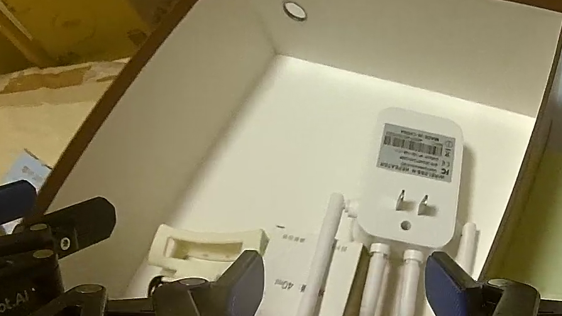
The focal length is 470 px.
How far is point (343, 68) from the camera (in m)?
0.382
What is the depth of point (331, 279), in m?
0.256
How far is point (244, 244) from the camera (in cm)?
29.0
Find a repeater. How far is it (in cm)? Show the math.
Position in the image: (412, 179)
Endpoints: (365, 170), (459, 186)
Apparent size = sqrt((459 - 365)**2 + (186 - 170)**2) = 95 px
Actual size ~ 5.6 cm
Depth = focal length * actual size / apparent size = 470 * 5.6 / 95 = 27.7 cm
